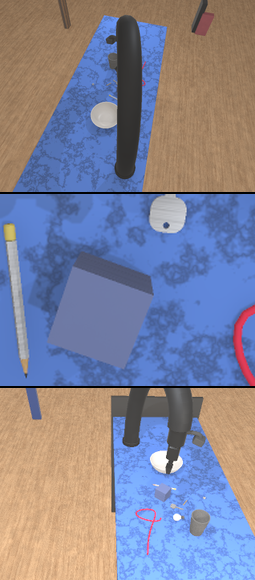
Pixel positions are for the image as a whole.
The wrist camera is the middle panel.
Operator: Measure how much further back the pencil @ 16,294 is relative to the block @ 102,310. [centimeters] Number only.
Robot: 4.0
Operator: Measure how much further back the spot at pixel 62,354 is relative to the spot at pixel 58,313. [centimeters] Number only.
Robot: 5.7
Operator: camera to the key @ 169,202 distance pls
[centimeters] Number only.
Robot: 28.7
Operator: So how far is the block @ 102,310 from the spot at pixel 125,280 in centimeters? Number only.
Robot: 2.3
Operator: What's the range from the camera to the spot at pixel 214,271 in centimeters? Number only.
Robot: 30.2
